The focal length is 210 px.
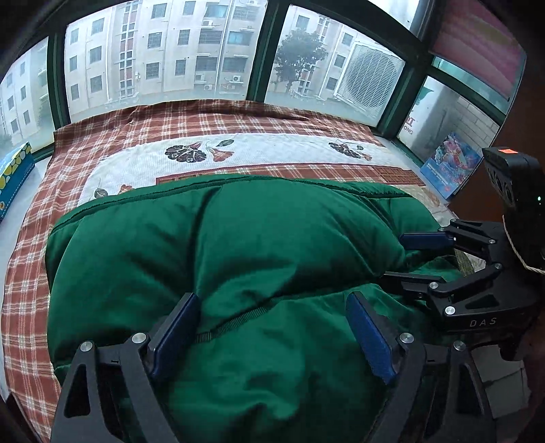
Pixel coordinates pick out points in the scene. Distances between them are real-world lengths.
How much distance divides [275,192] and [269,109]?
498mm

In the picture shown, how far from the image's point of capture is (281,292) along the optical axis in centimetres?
11.2

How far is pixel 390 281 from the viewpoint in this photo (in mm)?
136

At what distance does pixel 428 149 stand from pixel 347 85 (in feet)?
2.05

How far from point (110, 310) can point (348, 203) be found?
183 mm

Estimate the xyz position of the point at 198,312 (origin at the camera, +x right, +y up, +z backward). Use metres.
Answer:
(-0.040, -0.041, -0.103)

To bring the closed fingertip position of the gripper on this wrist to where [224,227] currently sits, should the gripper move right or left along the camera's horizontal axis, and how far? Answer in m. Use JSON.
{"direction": "left", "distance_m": 0.030}

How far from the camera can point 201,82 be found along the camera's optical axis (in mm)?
435

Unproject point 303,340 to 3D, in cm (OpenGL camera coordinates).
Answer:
(1.6, -5.3, -9.5)

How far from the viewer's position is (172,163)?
1.085ft

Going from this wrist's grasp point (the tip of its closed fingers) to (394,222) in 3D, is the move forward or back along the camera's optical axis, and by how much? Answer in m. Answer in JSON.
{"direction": "forward", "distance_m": 0.069}

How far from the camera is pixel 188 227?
5.05 inches

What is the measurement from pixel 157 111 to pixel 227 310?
57.3cm

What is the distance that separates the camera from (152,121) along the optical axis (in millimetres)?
408

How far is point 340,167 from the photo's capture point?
0.44 m

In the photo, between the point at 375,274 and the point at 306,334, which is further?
the point at 375,274

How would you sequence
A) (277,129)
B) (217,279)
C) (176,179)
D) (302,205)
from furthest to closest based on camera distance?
(277,129) → (176,179) → (302,205) → (217,279)

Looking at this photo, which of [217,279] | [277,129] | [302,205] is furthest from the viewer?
[277,129]

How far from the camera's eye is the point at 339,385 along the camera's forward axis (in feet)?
0.27

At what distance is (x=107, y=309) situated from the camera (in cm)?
8.3

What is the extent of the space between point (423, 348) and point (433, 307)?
5.8cm

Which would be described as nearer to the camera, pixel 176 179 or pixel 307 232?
pixel 307 232

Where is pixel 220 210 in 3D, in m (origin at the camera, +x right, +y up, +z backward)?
(-0.035, 0.018, -0.138)

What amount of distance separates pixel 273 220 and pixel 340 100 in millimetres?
723

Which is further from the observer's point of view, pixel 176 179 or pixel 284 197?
pixel 176 179

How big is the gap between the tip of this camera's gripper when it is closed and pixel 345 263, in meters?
0.05

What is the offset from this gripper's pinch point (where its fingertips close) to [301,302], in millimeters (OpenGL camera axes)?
(16, -2, 20)
